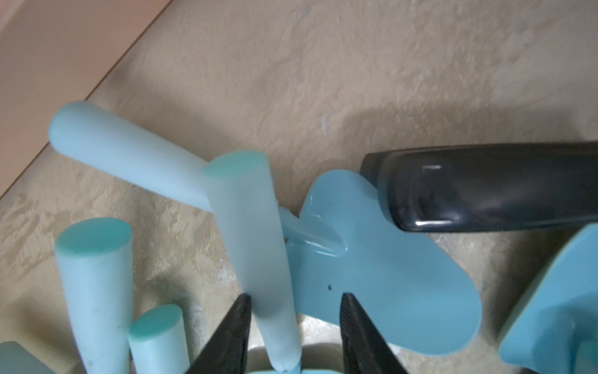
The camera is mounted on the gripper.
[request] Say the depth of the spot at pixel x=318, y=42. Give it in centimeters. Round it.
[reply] 11
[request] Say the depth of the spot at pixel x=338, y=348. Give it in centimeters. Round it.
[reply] 13
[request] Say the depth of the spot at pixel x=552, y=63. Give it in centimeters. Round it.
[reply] 11
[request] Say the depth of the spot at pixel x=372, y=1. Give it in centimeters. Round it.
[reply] 11
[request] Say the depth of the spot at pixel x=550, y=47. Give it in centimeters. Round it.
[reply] 10
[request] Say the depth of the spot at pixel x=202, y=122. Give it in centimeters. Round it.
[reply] 12
